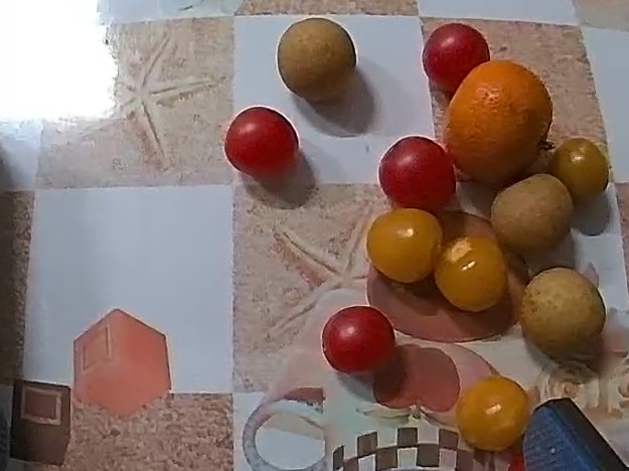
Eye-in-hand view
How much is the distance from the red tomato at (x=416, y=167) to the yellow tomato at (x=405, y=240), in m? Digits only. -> 0.022
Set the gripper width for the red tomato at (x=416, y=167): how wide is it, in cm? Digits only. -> 2.3
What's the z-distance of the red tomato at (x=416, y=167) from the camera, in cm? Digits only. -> 17.7
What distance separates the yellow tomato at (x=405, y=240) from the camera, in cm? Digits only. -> 17.3
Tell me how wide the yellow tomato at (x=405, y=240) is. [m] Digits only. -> 0.021
